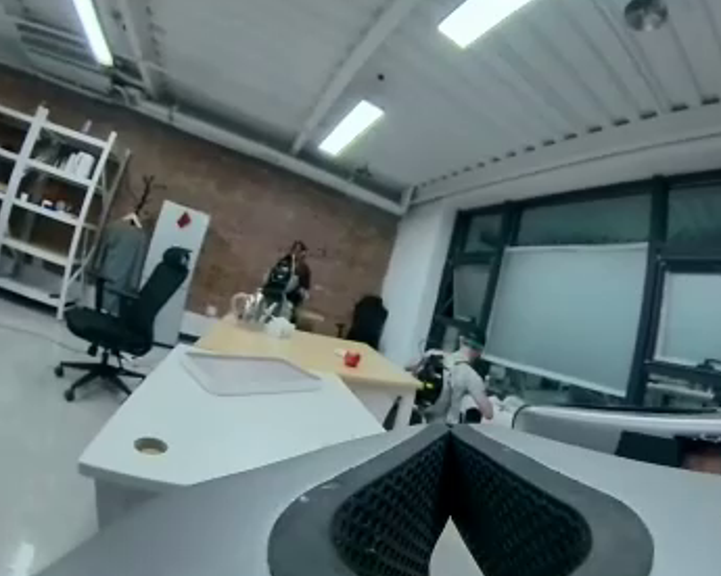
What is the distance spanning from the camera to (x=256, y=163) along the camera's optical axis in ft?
13.515

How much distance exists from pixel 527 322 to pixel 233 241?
11.949ft

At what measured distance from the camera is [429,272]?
396.3cm

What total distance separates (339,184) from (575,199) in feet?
9.902

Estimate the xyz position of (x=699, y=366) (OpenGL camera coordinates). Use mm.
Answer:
(2121, -566, -1281)

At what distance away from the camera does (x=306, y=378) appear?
41.85 inches

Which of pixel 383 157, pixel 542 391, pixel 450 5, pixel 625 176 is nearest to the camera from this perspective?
pixel 450 5

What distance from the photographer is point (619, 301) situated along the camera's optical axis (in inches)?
76.56

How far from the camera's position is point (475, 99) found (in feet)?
7.188

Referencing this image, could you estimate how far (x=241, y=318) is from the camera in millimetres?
1822

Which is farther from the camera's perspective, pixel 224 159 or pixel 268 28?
pixel 224 159

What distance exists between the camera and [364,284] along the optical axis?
189.79 inches

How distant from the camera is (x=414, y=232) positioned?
4450mm

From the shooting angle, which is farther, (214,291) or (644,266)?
(214,291)

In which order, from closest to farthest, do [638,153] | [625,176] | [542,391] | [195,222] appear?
[638,153], [625,176], [542,391], [195,222]

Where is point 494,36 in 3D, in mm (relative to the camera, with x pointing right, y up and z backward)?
(750, 1593, -1516)

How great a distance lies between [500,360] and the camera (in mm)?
2939

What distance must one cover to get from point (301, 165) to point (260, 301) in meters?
2.718

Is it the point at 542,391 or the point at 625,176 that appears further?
the point at 542,391

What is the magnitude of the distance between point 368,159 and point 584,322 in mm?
3253

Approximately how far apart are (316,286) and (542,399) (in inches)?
126.97

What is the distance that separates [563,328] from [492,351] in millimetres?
848

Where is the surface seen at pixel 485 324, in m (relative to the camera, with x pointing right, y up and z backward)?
(1.316, -0.406, -3.171)
